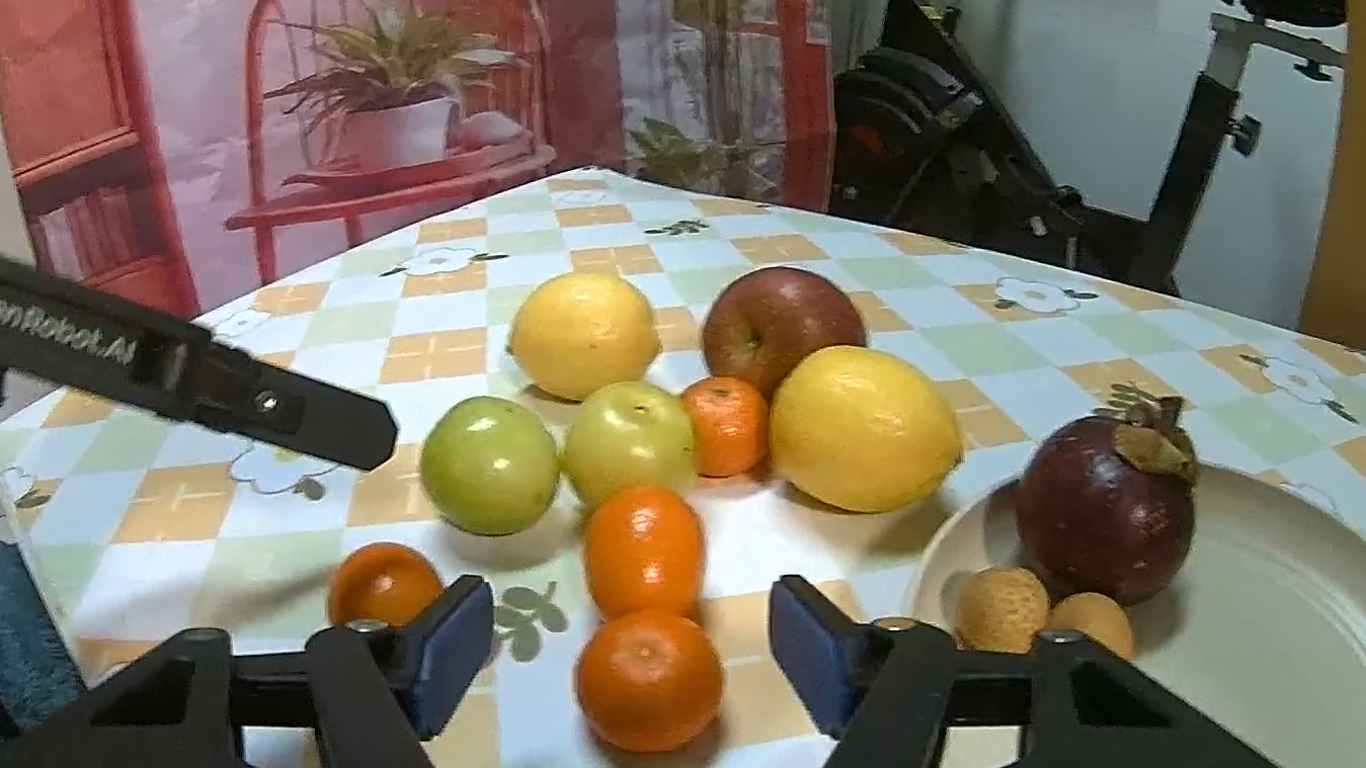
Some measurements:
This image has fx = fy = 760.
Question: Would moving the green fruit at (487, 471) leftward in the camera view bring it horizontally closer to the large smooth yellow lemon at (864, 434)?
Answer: no

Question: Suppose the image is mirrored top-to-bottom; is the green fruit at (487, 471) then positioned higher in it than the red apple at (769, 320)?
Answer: yes

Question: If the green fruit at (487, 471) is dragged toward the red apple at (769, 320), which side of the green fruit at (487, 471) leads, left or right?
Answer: right

